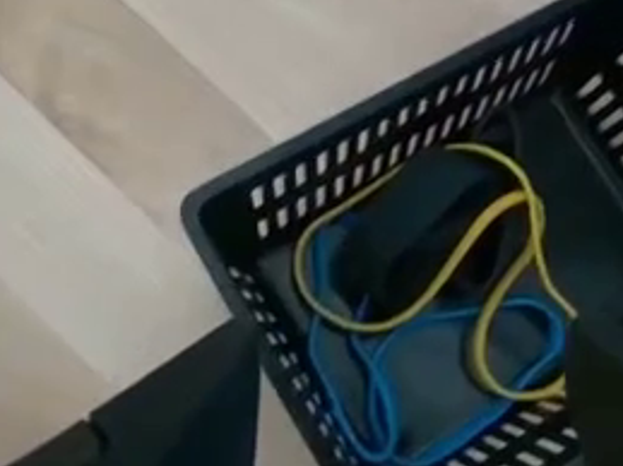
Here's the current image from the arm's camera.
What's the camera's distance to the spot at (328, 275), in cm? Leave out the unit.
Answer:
25
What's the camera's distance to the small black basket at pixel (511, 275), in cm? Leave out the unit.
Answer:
25
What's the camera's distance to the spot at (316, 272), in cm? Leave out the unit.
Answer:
25
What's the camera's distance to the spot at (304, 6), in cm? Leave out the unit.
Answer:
28
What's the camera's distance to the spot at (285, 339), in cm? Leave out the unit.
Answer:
24
